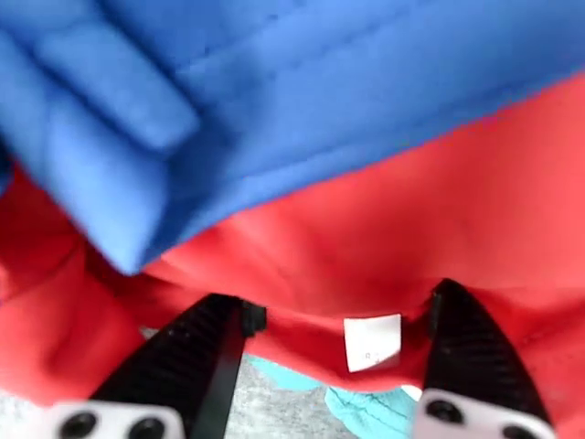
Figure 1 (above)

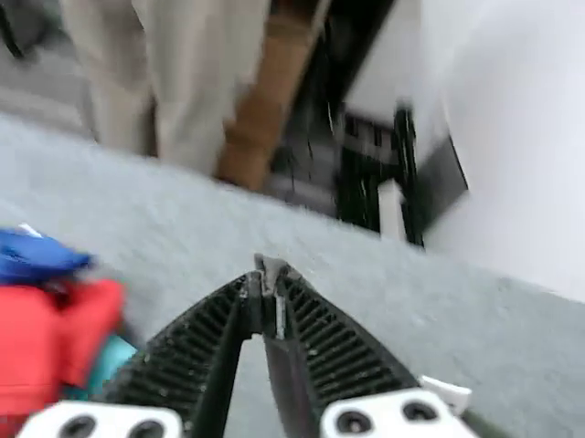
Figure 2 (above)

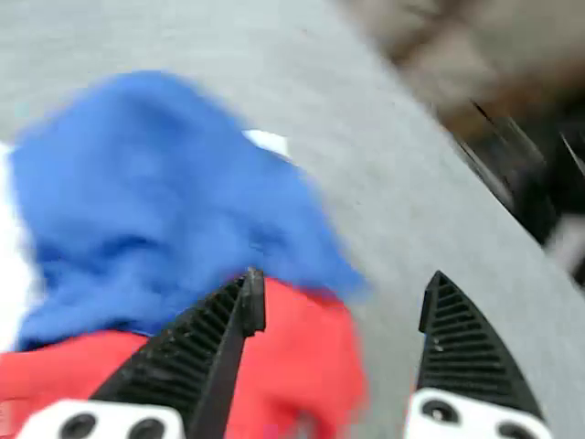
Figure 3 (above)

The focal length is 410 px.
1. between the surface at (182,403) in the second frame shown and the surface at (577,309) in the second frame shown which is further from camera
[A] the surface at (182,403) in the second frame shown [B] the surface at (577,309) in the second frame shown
B
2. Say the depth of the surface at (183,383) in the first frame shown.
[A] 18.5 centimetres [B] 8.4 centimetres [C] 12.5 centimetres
B
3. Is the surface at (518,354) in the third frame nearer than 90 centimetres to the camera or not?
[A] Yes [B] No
A
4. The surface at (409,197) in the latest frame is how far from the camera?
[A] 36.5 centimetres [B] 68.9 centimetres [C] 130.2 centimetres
A
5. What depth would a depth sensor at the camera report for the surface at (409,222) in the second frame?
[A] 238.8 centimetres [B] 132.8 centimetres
B
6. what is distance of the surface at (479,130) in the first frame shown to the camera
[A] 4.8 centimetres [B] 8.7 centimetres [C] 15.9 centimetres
B
